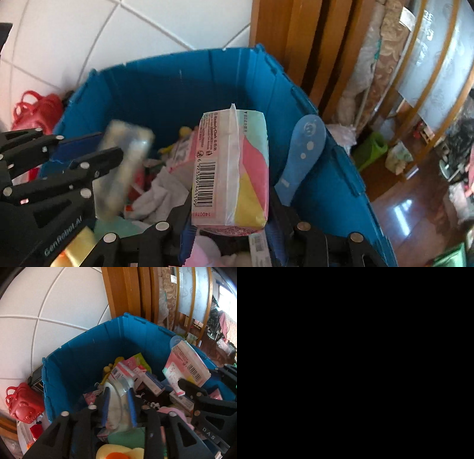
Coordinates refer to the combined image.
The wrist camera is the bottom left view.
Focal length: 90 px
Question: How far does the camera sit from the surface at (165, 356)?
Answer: It's 28.2 centimeters away.

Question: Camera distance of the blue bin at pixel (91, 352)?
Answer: The blue bin at pixel (91, 352) sits about 36.9 centimeters away.

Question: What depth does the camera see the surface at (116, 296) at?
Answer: Its depth is about 41.9 centimeters.

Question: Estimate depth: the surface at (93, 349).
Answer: Approximately 36.4 centimeters.

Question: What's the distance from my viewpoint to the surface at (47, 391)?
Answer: Roughly 16.3 centimeters.

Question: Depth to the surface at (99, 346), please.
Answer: The surface at (99, 346) sits about 37.3 centimeters away.

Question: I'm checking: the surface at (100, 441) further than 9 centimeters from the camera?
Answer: Yes

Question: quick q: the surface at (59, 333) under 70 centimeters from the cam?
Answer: Yes

